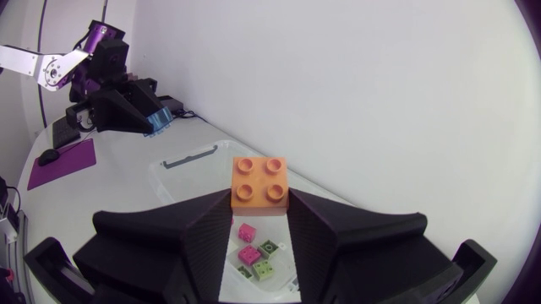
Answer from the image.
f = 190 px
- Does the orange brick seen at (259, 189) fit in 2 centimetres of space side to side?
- No
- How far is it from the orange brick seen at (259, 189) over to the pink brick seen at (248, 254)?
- 28.9 centimetres
